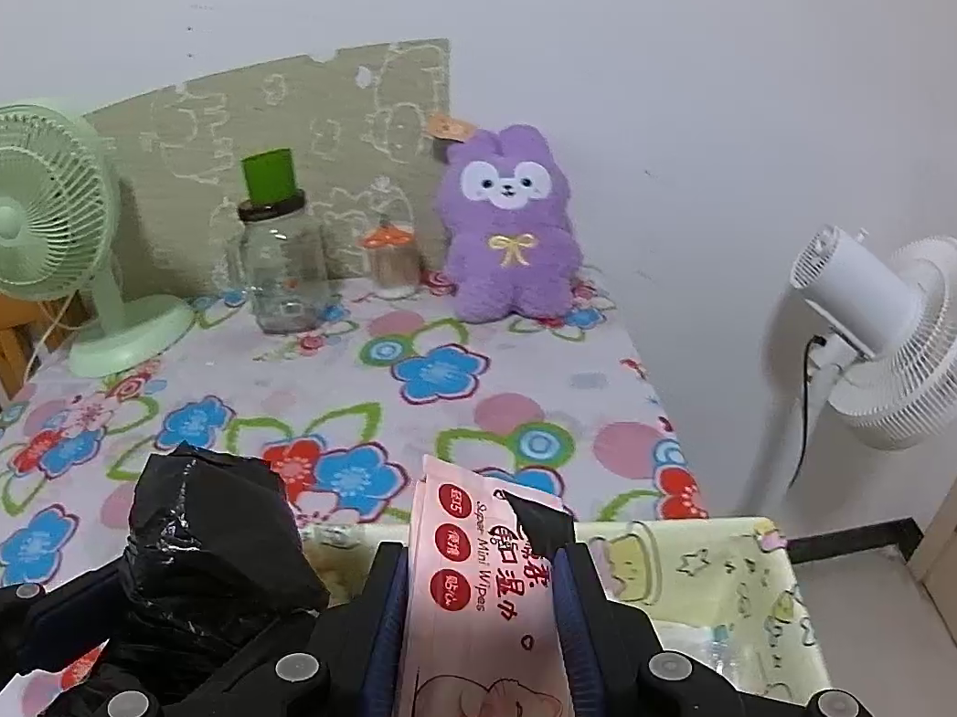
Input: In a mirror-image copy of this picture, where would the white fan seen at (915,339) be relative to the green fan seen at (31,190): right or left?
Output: Left
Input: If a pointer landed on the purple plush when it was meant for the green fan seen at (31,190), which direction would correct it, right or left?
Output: Left
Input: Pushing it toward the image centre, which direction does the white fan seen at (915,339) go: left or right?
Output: Left
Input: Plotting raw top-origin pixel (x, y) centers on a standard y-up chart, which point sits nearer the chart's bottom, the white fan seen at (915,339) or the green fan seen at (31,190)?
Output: The green fan
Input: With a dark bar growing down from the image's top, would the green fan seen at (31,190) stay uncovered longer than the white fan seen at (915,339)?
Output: No
